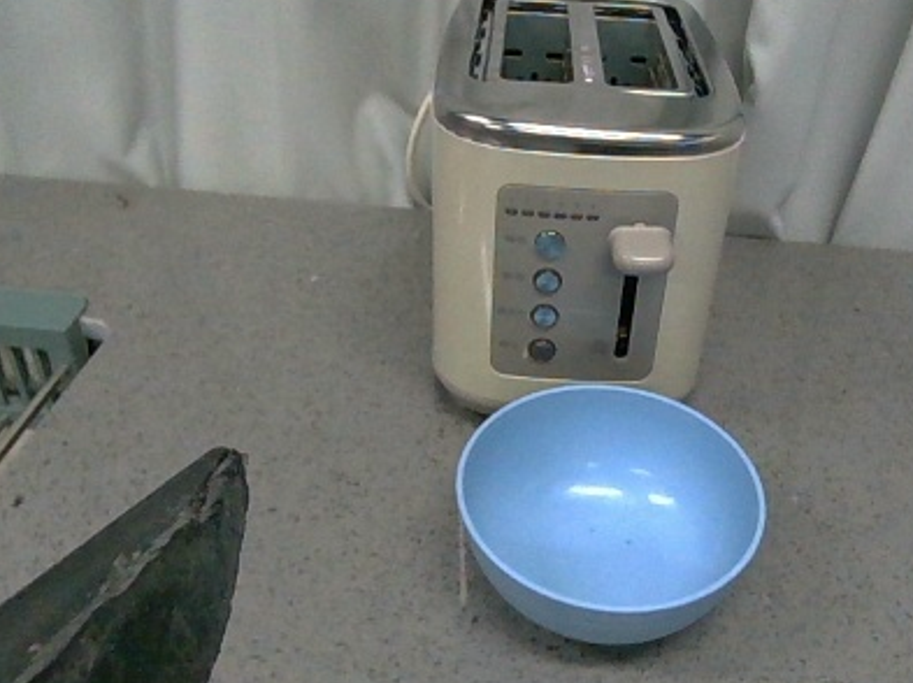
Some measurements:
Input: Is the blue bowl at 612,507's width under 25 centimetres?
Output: Yes
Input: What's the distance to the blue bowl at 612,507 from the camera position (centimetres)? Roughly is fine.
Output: 46 centimetres
